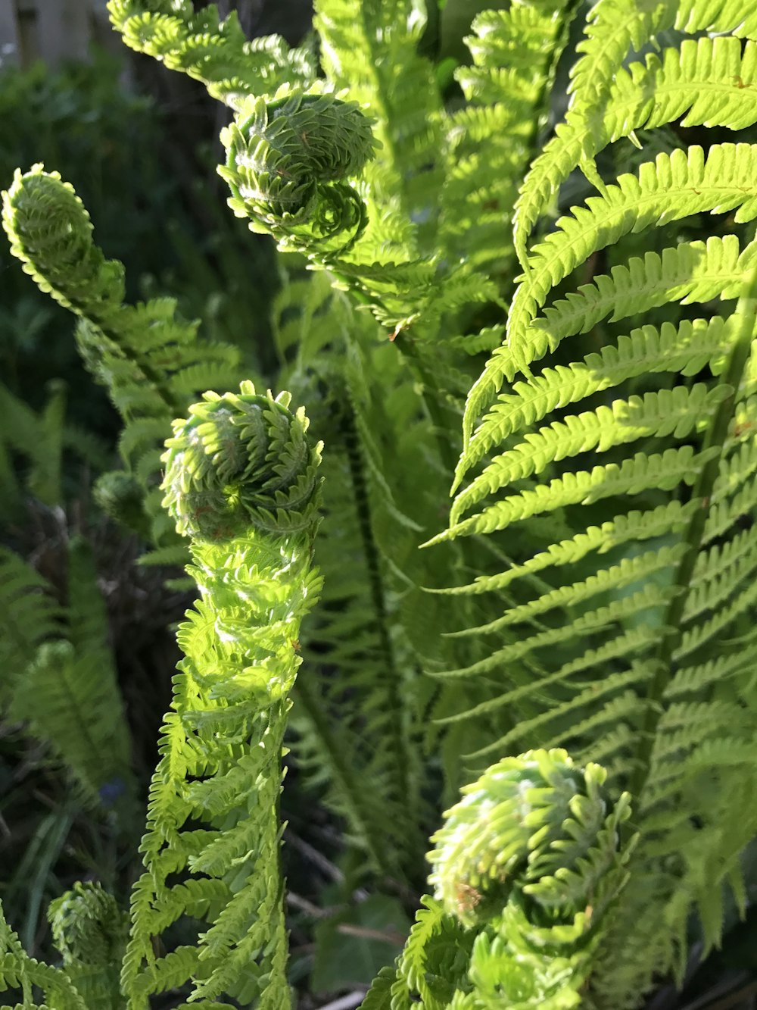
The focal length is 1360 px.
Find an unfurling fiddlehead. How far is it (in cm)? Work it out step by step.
Pixel: (299, 169)
Edges: (277, 98), (325, 251)
Size in pixels = √((325 − 277)² + (251 − 98)²) = 160 px
True size ≈ 4.3 cm
Distance from the camera = focal length × true size ÷ size in pixels = 1360 × 4.3 ÷ 160 = 36.5 cm
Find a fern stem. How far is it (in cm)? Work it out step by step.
Pixel: (380, 611)
Edges: (350, 408), (413, 805)
Size in pixels = √((413 − 350)² + (805 − 408)²) = 402 px
True size ≈ 17.3 cm
Distance from the camera = focal length × true size ÷ size in pixels = 1360 × 17.3 ÷ 402 = 58.5 cm
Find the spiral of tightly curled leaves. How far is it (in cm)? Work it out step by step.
Pixel: (532, 842)
Edges: (431, 877), (629, 810)
Size in pixels = √((629 − 431)² + (877 − 810)²) = 209 px
True size ≈ 4.8 cm
Distance from the camera = focal length × true size ÷ size in pixels = 1360 × 4.8 ÷ 209 = 31.2 cm
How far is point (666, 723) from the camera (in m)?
0.505
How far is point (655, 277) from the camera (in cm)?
37.7
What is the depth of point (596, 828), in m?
0.310
